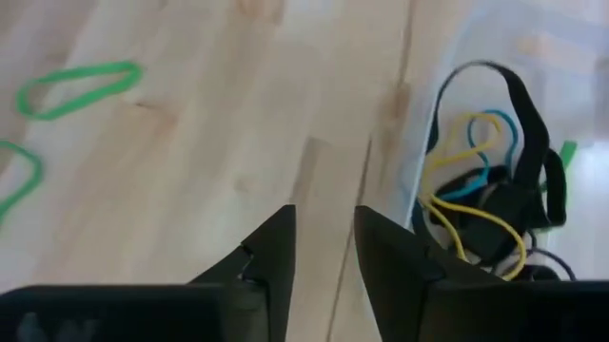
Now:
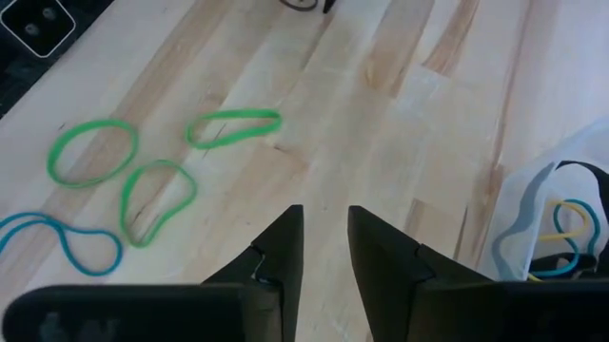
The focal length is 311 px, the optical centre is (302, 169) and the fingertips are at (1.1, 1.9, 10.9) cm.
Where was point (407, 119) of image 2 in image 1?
[295, 46]
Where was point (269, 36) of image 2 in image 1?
out of view
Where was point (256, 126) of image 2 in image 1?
[111, 83]
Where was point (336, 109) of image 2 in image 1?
[207, 49]
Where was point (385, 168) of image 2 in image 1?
[271, 108]
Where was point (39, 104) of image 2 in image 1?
out of view
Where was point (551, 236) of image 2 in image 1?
[462, 153]
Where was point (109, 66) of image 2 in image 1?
out of view
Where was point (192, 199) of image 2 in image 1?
[37, 181]
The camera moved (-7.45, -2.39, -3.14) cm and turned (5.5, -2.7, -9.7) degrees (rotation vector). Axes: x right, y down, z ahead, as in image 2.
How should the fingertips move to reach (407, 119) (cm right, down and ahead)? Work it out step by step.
Match in image 1: (295, 46)
Lens distortion: small
Without the rotation = (295, 46) rotated by (-5.5, 2.7, 9.7) degrees = (327, 81)
Parallax in x = 327 − 407 = -80 px
Pixels from centre = 327 − 302 = 25 px
Depth = (focal length × move right − pixels from centre × move ahead) / parallax = (311 × (-7.45) − 25 × (-3.14)) / (-80) = (-2316.95 − (-78.5)) / (-80) = -2238.45 / (-80) = 28.0 cm
Right of the camera = (x − centre x) × depth / focal length = (407 − 302) × 28.0 / 311 = 9.5 cm
Down from the camera = (y − centre y) × depth / focal length = (119 − 169) × 28.0 / 311 = -4.5 cm
Offset = (right, down, depth) − fingertips = (9.5, -4.5, 28.0) − (1.1, 1.9, 10.9) = (8.4, -6.4, 17.1) cm
Is that point where the fingertips would close? no
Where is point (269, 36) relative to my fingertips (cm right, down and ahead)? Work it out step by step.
Match in image 1: out of view, so can't triangulate
Estimated depth ≈ 28.9 cm
Right of the camera = (x − centre x) × depth / focal length = (269 − 302) × 28.9 / 311 = -3.1 cm
Down from the camera = (y − centre y) × depth / focal length = (36 − 169) × 28.9 / 311 = -12.4 cm
Offset = (right, down, depth) − fingertips = (-3.1, -12.4, 28.9) − (1.1, 1.9, 10.9) = (-4.2, -14.3, 18.0) cm
Is that point where the fingertips would close? no
